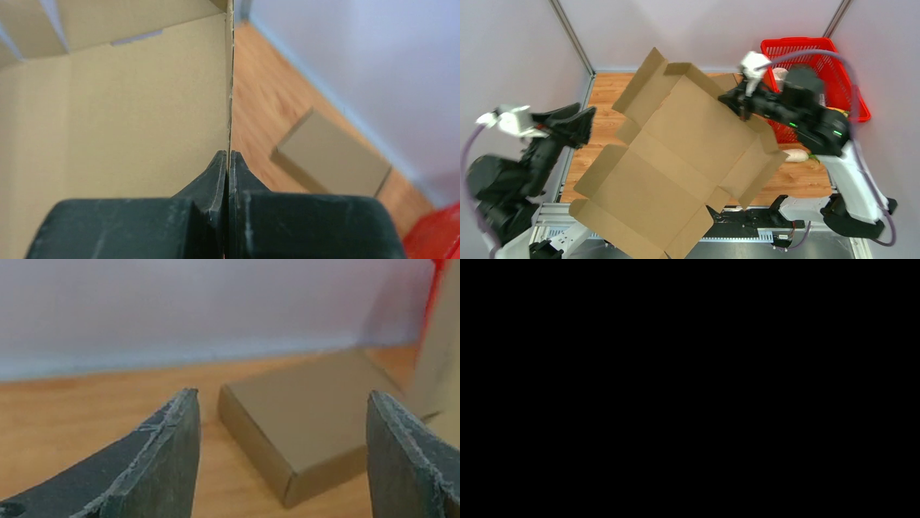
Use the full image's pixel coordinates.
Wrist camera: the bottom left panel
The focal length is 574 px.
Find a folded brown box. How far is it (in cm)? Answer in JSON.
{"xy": [313, 428], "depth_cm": 79.6}
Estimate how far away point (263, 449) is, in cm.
77.5
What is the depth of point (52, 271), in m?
0.793
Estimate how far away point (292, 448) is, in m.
0.761
